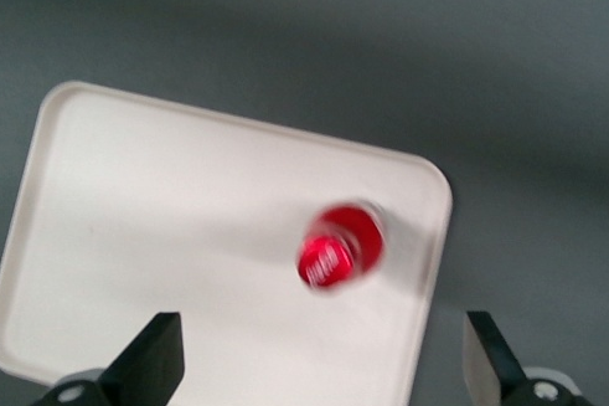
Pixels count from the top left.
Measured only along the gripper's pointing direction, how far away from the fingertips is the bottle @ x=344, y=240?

4.6 inches

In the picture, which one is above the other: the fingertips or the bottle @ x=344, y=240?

the bottle @ x=344, y=240

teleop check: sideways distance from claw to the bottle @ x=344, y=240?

0.3 inches right

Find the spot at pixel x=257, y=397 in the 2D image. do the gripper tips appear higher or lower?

higher

